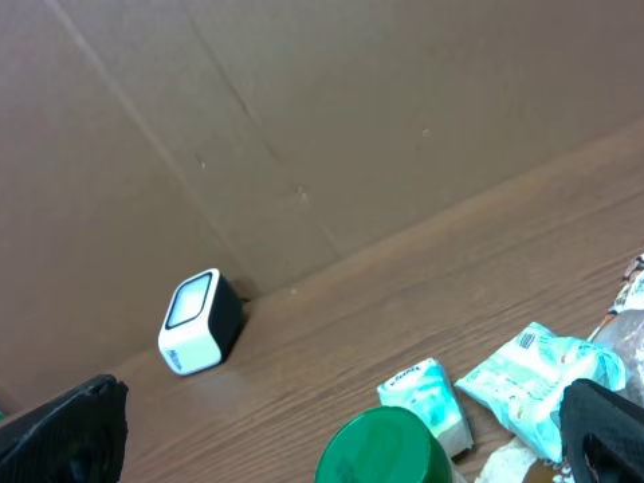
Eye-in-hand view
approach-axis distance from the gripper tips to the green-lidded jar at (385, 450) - 81mm
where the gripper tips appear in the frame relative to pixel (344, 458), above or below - Above
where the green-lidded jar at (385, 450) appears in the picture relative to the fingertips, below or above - Below
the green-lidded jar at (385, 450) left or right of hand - Right
